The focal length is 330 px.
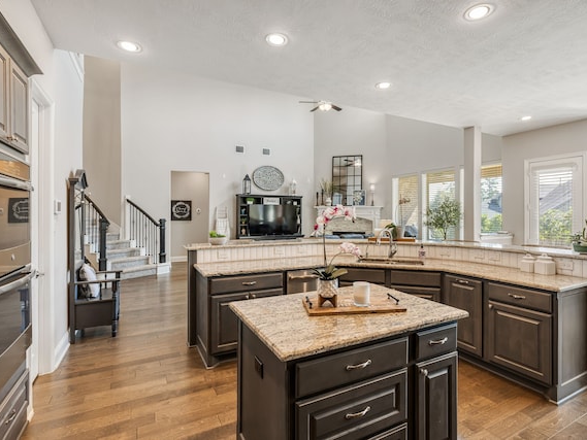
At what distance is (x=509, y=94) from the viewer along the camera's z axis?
3.61m

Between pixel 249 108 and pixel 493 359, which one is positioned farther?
pixel 249 108

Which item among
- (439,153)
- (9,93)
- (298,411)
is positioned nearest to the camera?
(298,411)

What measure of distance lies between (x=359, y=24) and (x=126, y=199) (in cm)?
710

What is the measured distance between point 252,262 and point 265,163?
252 inches

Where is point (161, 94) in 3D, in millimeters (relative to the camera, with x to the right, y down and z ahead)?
(-3273, -3133, 8350)

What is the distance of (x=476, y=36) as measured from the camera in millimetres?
2440

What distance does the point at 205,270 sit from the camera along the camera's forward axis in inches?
120

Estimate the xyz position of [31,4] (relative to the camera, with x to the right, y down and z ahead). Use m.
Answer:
(-1.73, -1.43, 2.26)

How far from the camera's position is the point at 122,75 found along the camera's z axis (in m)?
7.92

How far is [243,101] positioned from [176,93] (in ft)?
5.83

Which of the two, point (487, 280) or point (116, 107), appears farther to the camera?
point (116, 107)

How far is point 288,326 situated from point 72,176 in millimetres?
3318

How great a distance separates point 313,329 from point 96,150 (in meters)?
8.18

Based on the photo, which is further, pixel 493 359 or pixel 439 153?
pixel 439 153

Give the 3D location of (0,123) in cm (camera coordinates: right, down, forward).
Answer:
(-138, -46, 162)

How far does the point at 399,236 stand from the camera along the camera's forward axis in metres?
3.94

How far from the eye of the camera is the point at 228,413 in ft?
7.47

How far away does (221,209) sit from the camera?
8944mm

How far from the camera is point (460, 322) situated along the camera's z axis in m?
2.94

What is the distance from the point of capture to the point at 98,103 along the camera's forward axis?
311 inches

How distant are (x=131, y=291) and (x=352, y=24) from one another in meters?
5.50

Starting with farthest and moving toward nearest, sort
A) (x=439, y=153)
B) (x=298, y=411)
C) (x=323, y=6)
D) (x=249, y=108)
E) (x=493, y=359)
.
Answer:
(x=249, y=108) → (x=439, y=153) → (x=493, y=359) → (x=323, y=6) → (x=298, y=411)
